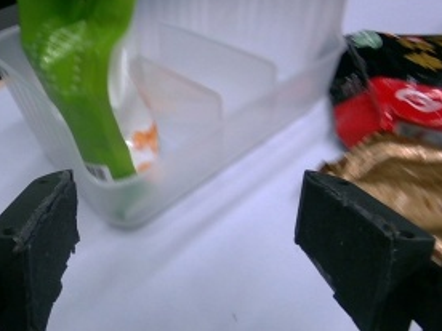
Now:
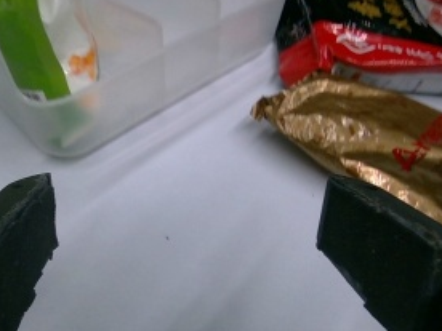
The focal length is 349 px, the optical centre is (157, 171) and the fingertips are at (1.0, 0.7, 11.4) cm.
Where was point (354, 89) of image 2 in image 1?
[423, 154]
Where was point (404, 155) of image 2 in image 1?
out of view
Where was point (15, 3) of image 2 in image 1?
[85, 90]
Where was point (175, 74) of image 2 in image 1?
[232, 139]
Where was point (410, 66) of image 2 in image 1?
out of view
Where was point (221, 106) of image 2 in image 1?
[278, 166]
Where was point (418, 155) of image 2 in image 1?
out of view
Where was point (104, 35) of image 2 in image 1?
[159, 100]
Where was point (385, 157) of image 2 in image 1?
out of view
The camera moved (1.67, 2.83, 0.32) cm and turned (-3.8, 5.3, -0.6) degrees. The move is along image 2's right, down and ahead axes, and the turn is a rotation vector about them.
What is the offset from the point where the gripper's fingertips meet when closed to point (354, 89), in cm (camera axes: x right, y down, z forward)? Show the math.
In image 1: (423, 154)
Lens distortion: small
Without the rotation = (423, 154) rotated by (3.8, -5.3, 0.6) degrees = (377, 135)
Disparity in y = 135 - 89 = 46 px
Pixels from centre = 135 - 171 = -36 px
Depth = (focal length * move down - pixels from centre * move ahead) / disparity = (349 * 2.83 - (-36) * 0.32) / 46 = (987.67 - (-11.52)) / 46 = 999.19 / 46 = 21.7 cm
Right of the camera ≈ 12.4 cm
Down from the camera ≈ -5.1 cm
Offset = (right, down, depth) - fingertips = (12.4, -5.1, 21.7) - (1.0, 0.7, 11.4) = (11.4, -5.8, 10.3) cm
Is that point where the fingertips would close? no
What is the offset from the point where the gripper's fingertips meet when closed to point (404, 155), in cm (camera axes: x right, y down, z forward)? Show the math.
In image 1: out of view, so can't triangulate
Depth ≈ 17.8 cm
Right of the camera ≈ 12.8 cm
Down from the camera ≈ -0.8 cm
Offset = (right, down, depth) - fingertips = (12.8, -0.8, 17.8) - (1.0, 0.7, 11.4) = (11.8, -1.5, 6.4) cm
Is that point where the fingertips would close? no
